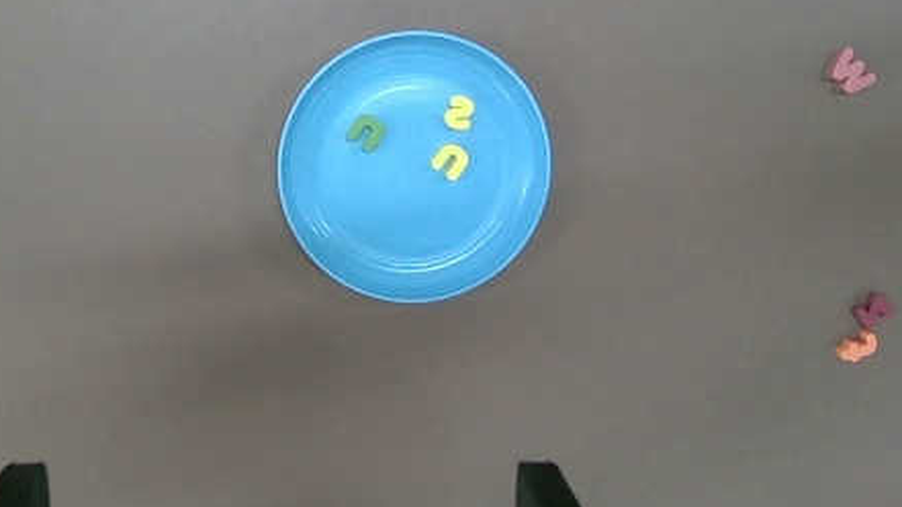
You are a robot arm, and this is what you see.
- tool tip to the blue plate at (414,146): 44 cm
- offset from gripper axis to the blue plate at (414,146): right 7 cm / up 5 cm
